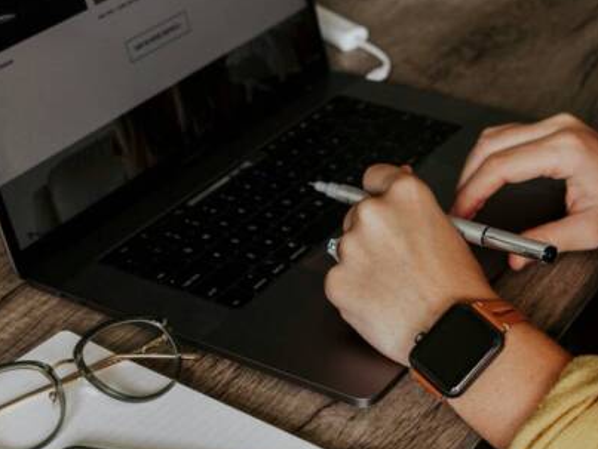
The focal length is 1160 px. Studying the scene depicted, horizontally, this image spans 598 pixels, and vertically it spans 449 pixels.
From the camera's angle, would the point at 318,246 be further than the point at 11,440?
Yes

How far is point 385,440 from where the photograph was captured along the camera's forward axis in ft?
2.39

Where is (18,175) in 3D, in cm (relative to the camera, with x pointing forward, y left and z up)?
(90, 22, 4)

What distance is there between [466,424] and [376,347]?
85 mm

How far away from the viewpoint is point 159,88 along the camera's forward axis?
101 cm

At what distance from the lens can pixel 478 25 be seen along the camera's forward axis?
128 cm

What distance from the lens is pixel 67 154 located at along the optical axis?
36.8 inches

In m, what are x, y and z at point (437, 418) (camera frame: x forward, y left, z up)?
(0.75, -0.09, -0.13)

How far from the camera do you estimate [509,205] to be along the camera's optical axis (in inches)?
37.3

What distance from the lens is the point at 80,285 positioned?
2.91 feet

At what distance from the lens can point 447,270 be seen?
78 centimetres

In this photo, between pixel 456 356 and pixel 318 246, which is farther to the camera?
pixel 318 246

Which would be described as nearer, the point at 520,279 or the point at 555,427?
the point at 555,427

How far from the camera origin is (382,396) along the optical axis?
0.77 metres

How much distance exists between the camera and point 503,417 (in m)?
0.72

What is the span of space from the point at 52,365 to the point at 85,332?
0.15ft

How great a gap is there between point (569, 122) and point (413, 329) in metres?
0.27

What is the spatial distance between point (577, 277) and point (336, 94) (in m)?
0.36

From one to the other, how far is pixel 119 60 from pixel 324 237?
0.77 feet

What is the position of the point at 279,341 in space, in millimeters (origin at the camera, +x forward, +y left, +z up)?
(809, 13, -82)

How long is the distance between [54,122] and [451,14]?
557 mm
